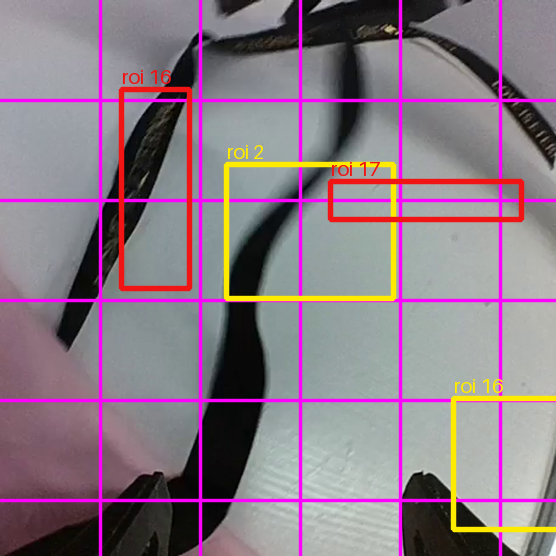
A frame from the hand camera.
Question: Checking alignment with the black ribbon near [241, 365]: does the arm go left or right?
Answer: Left.

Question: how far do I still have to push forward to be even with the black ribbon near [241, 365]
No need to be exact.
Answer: 90 mm.

